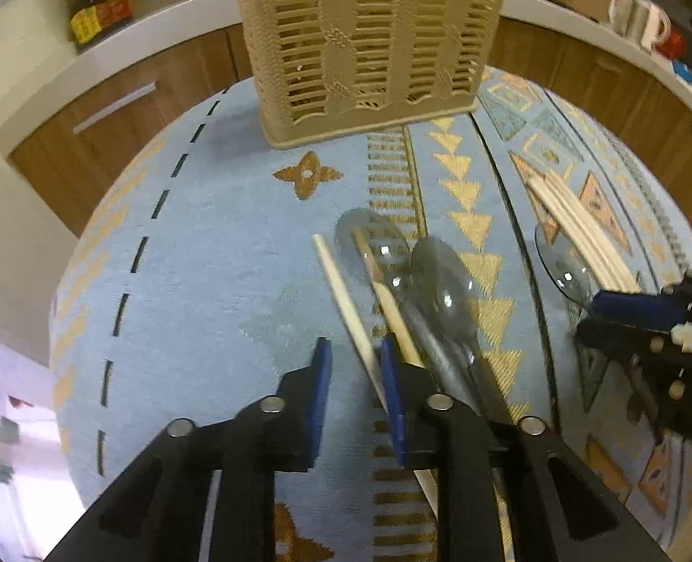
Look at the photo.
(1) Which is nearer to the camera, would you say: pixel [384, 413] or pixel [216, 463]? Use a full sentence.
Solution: Checking pixel [384, 413] against pixel [216, 463], the one with less depth is pixel [216, 463].
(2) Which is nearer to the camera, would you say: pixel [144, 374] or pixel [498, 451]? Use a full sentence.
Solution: Checking pixel [144, 374] against pixel [498, 451], the one with less depth is pixel [498, 451].
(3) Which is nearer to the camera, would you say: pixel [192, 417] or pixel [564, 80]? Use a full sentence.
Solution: Checking pixel [192, 417] against pixel [564, 80], the one with less depth is pixel [192, 417].
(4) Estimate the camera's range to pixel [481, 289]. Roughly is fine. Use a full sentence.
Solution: The depth at pixel [481, 289] is 14 cm.
